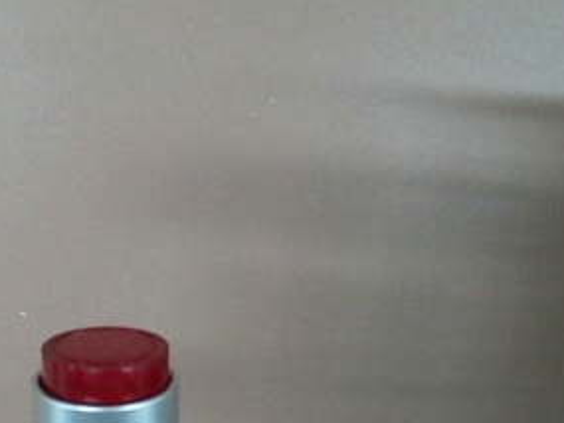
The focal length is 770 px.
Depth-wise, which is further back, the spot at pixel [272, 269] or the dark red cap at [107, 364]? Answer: The spot at pixel [272, 269]
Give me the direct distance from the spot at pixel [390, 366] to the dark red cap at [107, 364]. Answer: 27.5 cm
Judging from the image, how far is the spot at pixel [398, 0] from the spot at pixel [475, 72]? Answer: 4.9 cm
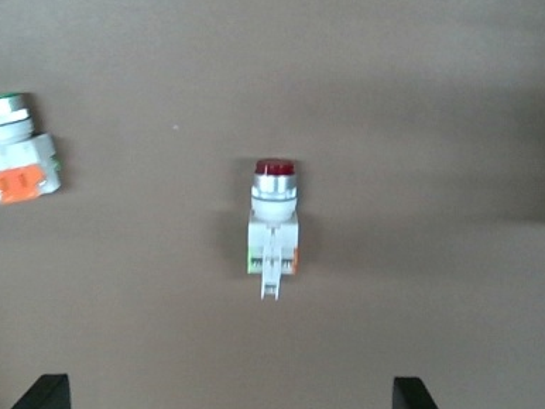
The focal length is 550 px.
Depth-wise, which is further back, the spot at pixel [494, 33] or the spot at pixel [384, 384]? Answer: The spot at pixel [384, 384]
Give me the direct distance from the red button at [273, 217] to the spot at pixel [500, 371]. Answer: 21.9 cm
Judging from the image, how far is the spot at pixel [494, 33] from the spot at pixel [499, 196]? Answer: 10.6 cm
